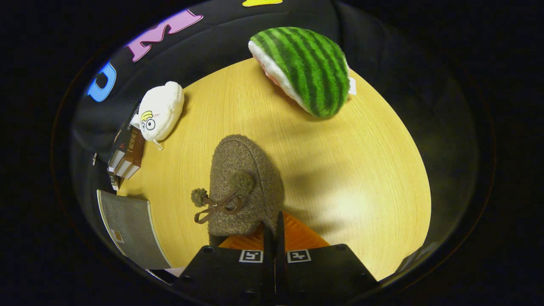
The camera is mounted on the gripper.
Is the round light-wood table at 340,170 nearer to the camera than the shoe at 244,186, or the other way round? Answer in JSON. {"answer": "shoe"}
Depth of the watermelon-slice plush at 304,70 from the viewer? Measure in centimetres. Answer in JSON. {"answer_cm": 14.2}
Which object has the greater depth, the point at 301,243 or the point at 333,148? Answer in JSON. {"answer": "point at 333,148"}
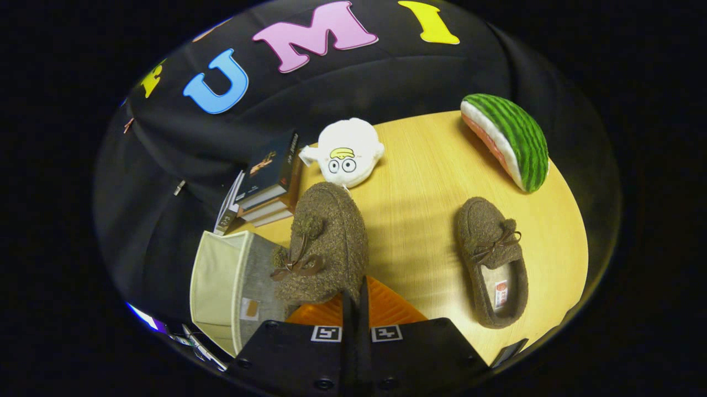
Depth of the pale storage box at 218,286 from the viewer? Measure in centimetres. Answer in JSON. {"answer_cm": 26.6}
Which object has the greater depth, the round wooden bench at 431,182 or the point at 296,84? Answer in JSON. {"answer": "point at 296,84"}
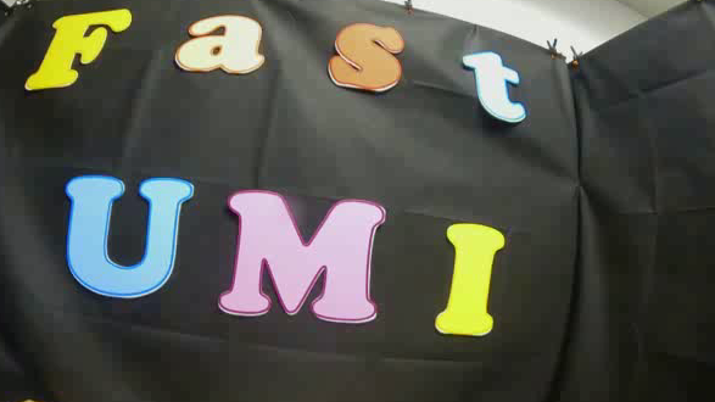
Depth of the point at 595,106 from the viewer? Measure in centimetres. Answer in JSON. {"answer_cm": 110.4}
